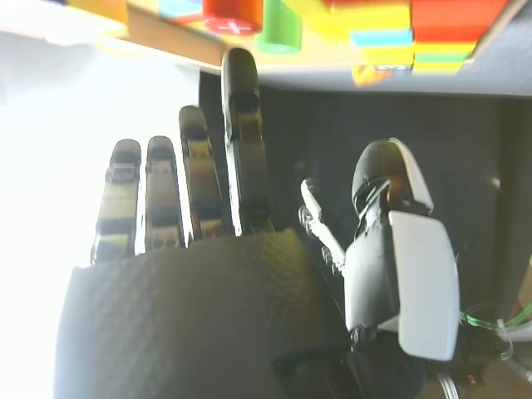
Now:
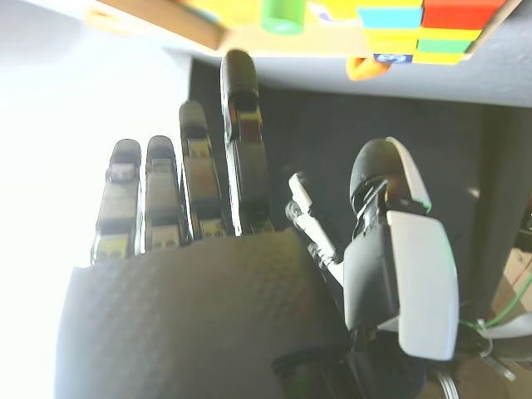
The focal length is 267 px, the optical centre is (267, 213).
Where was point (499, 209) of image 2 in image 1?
[522, 203]
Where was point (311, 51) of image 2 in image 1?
[312, 64]
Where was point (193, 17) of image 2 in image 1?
[196, 38]
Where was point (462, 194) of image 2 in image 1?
[483, 186]
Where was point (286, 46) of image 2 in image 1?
[288, 59]
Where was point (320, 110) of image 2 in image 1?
[330, 112]
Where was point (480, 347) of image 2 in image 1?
[500, 350]
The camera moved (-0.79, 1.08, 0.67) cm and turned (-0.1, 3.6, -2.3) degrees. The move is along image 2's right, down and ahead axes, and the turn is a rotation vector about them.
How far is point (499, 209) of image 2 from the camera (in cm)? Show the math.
In image 1: (522, 203)
Lens distortion: too large to triangulate
Depth by eye ~ 82.4 cm
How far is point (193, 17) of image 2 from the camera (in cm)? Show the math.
In image 1: (196, 38)
Lens distortion: too large to triangulate
Depth by eye ~ 24.1 cm
